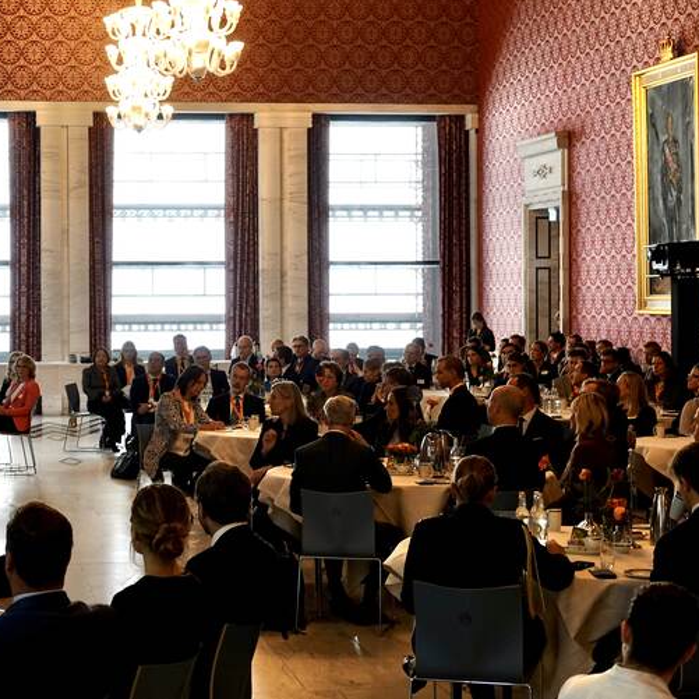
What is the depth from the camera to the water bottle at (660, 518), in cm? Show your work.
Edge pixels: (664, 486), (656, 542)
True size across the line of sight ≈ 25.0 cm
Apparent size = sqrt((664 - 656)^2 + (542 - 486)^2) = 57 px
Focal length ≈ 1860 px
Depth = focal length * true size / apparent size = 1860 * 25.0 / 57 = 815.8 cm
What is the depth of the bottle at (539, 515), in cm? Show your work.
Edge pixels: (539, 491), (539, 542)
True size across the line of sight ≈ 22.8 cm
Apparent size = 542 - 491 = 51 px
Depth = focal length * true size / apparent size = 1860 * 22.8 / 51 = 831.5 cm
